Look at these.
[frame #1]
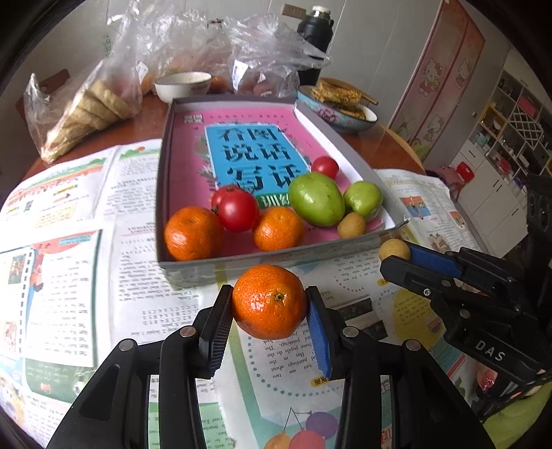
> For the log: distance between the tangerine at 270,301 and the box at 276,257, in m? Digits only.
0.050
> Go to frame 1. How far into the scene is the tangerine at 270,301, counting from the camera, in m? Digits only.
0.094
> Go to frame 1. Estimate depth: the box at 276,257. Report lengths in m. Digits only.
0.142
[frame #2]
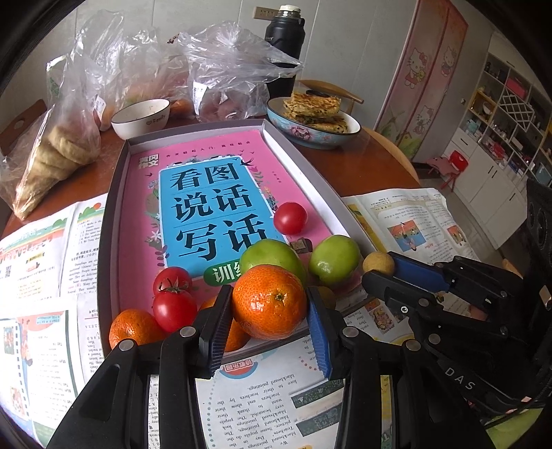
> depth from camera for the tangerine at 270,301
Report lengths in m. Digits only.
0.094
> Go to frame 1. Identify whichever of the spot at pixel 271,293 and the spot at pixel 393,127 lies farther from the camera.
spot at pixel 393,127
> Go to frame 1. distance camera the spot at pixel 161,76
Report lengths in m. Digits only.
0.311
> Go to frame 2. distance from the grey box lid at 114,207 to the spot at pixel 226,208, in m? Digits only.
0.124
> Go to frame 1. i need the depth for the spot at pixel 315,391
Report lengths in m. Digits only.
0.119
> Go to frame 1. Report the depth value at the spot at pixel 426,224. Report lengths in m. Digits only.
0.263
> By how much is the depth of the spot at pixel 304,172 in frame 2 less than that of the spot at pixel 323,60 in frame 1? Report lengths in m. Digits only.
0.090
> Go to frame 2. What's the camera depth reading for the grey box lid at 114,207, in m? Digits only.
0.178
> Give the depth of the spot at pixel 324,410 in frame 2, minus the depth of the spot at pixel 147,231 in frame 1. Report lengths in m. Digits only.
-0.049
